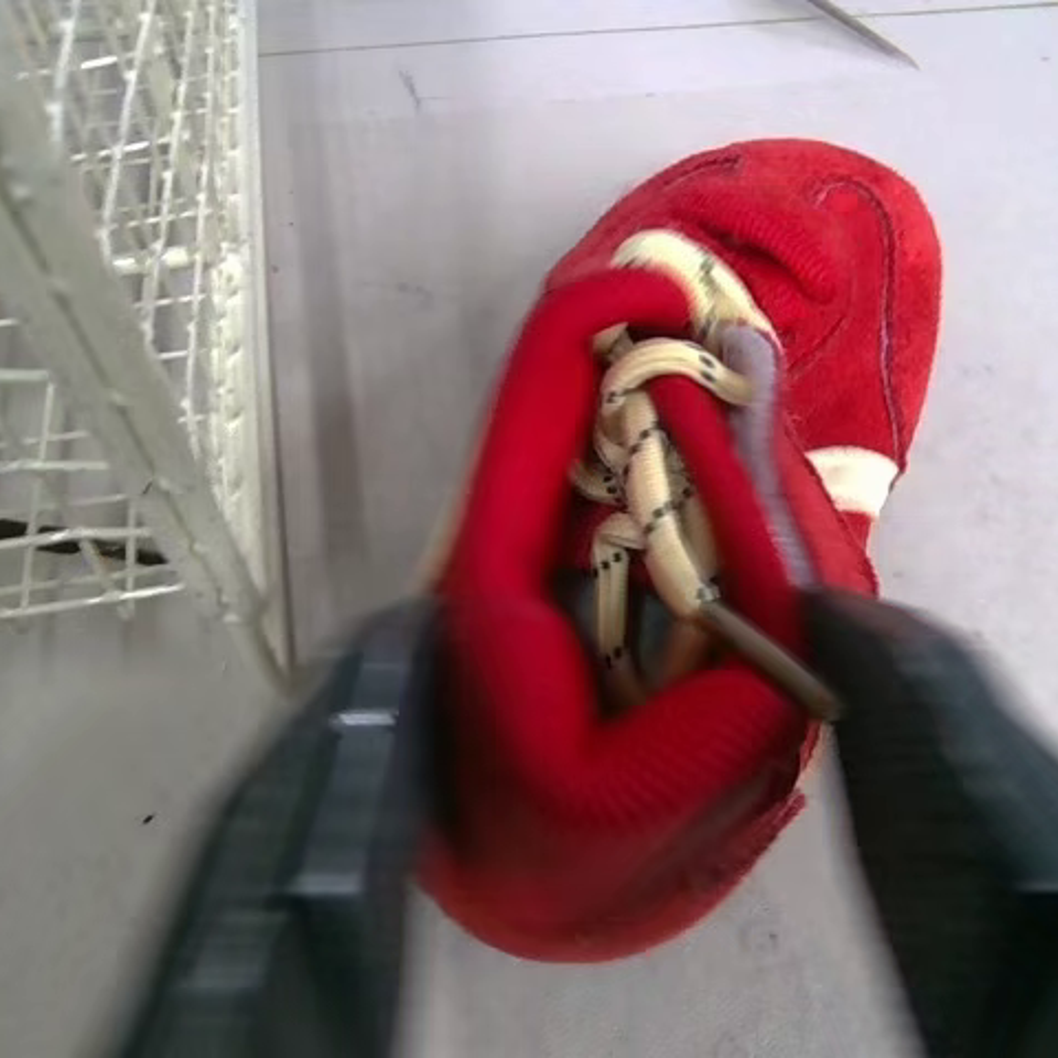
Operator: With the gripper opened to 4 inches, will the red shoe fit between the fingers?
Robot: yes
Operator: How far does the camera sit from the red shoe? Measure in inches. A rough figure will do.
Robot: 3 inches
